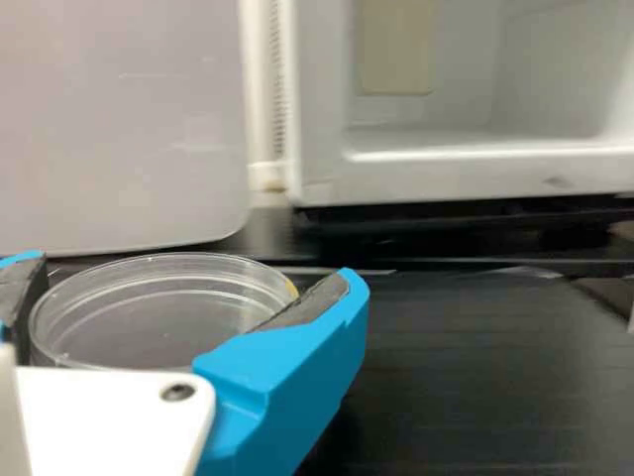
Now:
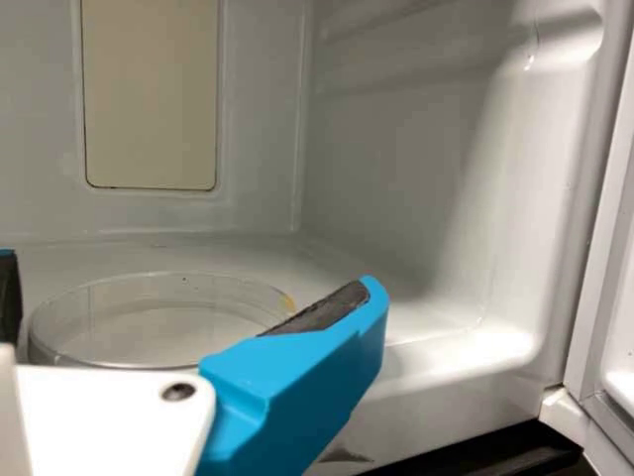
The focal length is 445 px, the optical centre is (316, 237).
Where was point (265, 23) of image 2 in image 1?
out of view
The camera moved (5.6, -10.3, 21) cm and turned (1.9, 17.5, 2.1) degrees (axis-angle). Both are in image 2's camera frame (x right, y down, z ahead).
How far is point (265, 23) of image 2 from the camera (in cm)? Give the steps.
In image 1: out of view, so can't triangulate
Estimated depth ≈ 34.5 cm
